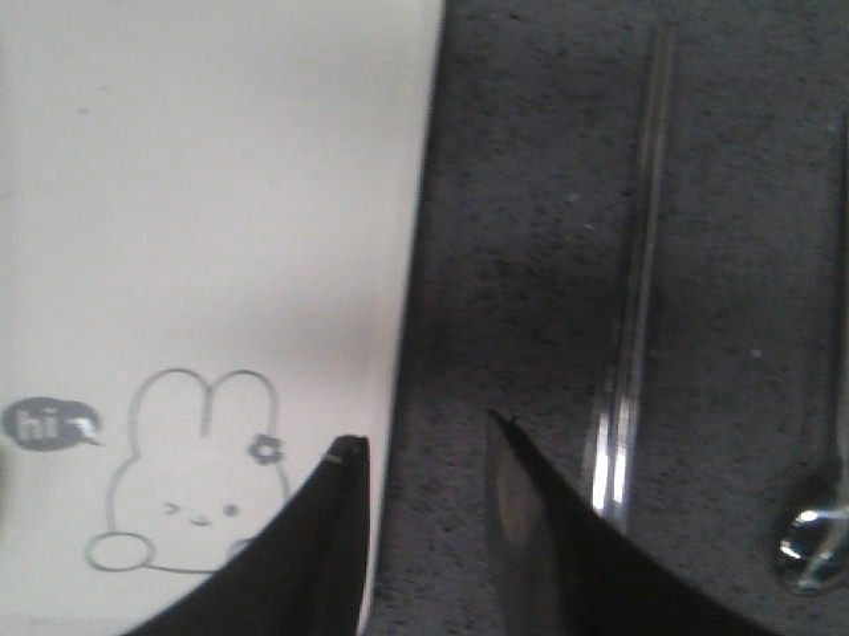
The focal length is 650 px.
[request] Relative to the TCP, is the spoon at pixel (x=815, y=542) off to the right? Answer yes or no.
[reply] Yes.
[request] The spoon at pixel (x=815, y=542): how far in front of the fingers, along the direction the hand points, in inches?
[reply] 4.0 in.
